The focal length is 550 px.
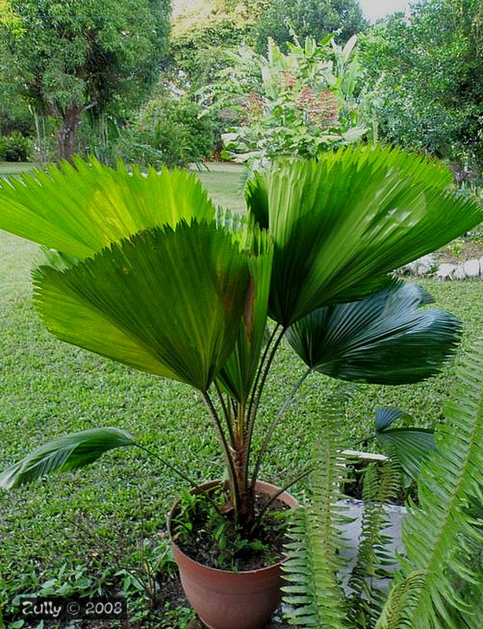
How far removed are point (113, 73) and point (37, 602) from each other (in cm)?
823

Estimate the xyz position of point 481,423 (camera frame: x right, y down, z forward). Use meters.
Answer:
(0.29, 0.13, 0.67)

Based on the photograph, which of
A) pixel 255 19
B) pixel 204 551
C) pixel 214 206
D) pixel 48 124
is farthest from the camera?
pixel 255 19

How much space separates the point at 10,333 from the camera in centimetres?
329

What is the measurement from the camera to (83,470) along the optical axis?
78.1 inches

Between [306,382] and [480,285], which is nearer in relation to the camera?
[306,382]

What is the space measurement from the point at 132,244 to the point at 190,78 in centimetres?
1639

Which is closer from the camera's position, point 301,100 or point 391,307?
point 391,307

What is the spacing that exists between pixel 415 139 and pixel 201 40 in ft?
40.9

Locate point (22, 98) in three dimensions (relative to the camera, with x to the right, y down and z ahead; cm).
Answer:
(-316, -311, 795)

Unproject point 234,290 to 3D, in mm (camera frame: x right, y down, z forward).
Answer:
(-11, -37, 858)

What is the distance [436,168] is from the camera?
0.98 meters

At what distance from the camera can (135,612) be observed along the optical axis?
1.38 m

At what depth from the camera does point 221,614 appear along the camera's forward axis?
1191mm

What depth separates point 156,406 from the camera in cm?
245

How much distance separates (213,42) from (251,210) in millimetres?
16612

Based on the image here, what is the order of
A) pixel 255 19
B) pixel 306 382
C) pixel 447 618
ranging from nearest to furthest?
pixel 447 618 → pixel 306 382 → pixel 255 19

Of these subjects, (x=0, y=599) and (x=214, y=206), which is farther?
(x=0, y=599)

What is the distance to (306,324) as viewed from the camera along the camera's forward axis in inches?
48.4

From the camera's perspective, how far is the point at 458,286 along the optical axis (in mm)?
4109

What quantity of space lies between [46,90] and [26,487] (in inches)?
278

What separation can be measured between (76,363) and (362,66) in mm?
4445

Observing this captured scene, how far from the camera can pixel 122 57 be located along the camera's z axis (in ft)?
26.0
